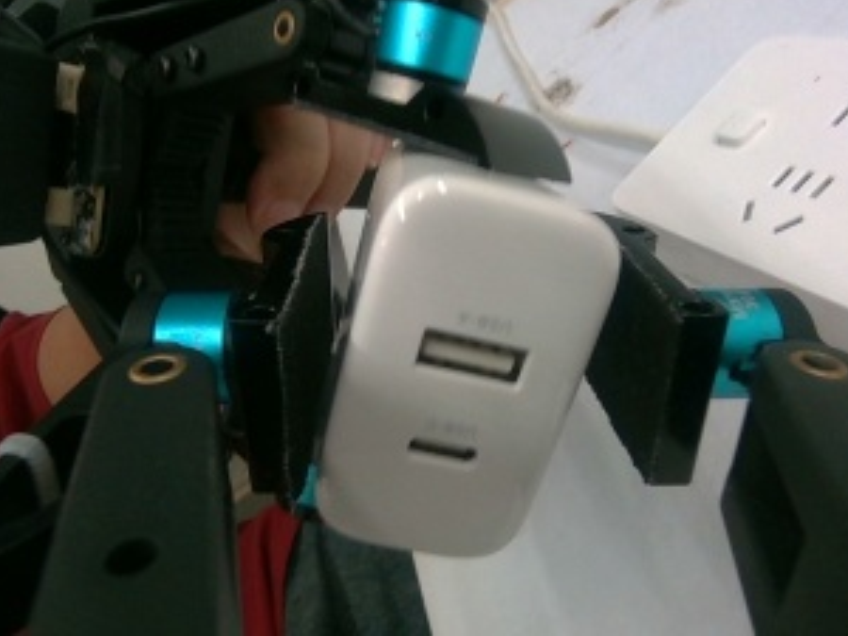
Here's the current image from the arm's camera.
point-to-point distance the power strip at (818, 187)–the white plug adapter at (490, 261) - 14.4 centimetres
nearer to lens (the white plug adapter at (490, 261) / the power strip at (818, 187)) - the white plug adapter
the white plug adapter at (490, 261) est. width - 3.4 centimetres
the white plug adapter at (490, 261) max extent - 6.1 centimetres
